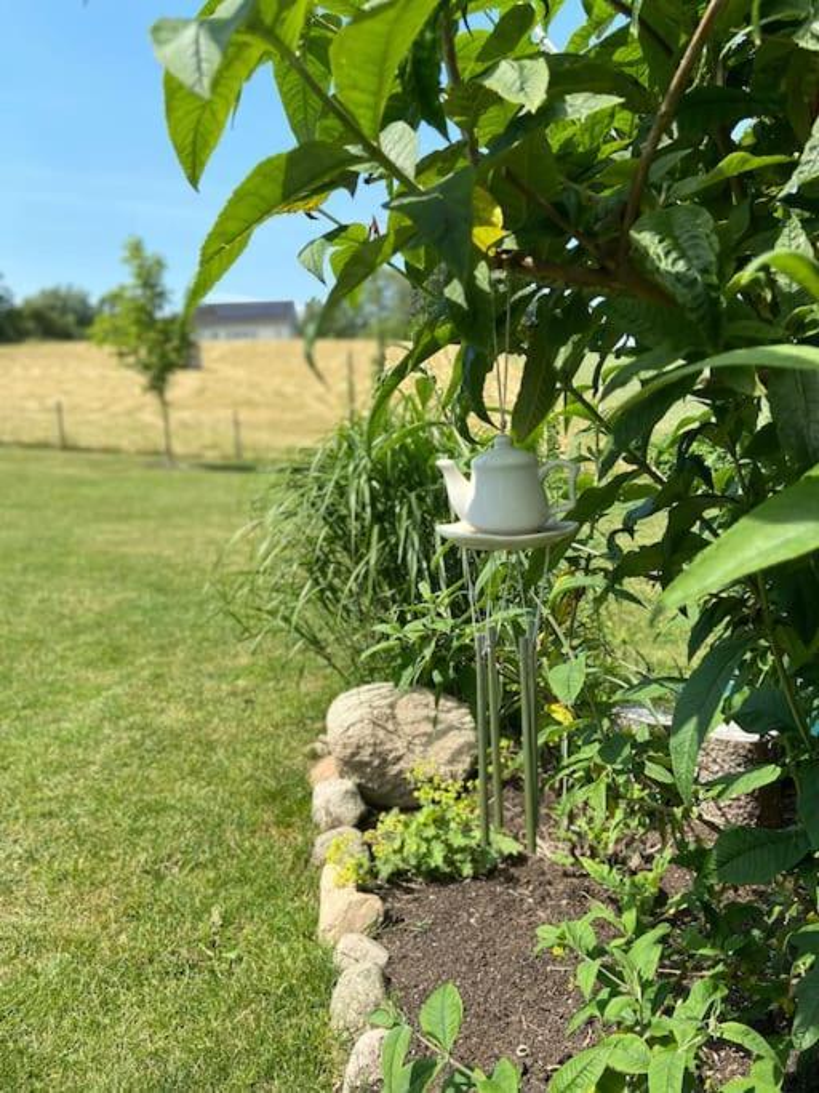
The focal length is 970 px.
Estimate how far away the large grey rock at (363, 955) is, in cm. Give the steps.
Endpoints: (332, 954), (388, 954)
Actual size ≈ 12.0 cm
Apparent size = 388 − 332 = 56 px
Distance = focal length × actual size ÷ apparent size = 970 × 12.0 ÷ 56 = 207.9 cm
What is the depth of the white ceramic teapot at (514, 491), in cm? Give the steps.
Endpoints: (437, 467), (576, 467)
Actual size ≈ 16.4 cm
Apparent size = 576 − 437 = 139 px
Distance = focal length × actual size ÷ apparent size = 970 × 16.4 ÷ 139 = 114.4 cm
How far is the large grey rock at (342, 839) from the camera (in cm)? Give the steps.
Endpoints: (311, 854), (363, 834)
Actual size ≈ 14.5 cm
Apparent size = √((363 − 311)² + (854 − 834)²) = 56 px
Distance = focal length × actual size ÷ apparent size = 970 × 14.5 ÷ 56 = 251.2 cm
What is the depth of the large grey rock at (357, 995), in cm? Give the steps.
Endpoints: (357, 964), (357, 1032)
Actual size ≈ 13.4 cm
Apparent size = 1032 − 964 = 68 px
Distance = focal length × actual size ÷ apparent size = 970 × 13.4 ÷ 68 = 191.1 cm
